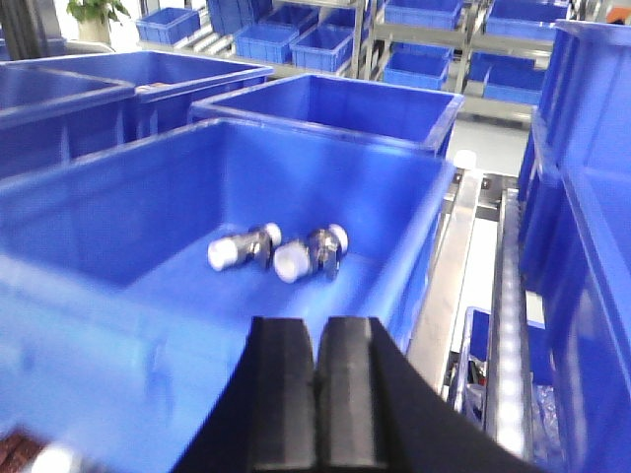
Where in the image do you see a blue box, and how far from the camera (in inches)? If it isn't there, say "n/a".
414,246, 14 inches

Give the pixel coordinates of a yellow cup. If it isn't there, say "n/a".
n/a

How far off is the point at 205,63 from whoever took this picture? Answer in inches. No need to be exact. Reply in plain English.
About 46 inches.

